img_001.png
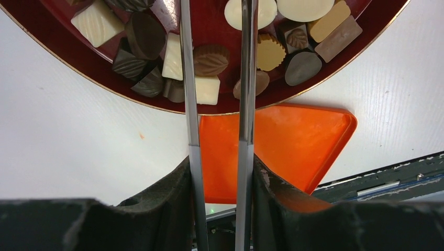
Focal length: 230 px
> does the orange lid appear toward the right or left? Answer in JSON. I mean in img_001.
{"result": "right"}
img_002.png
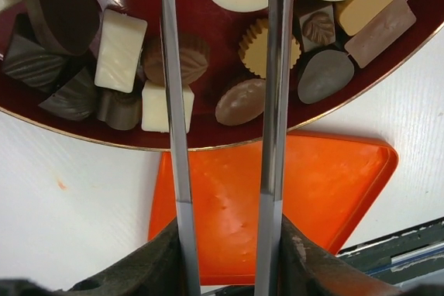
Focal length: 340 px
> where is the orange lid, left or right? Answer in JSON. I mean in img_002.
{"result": "right"}
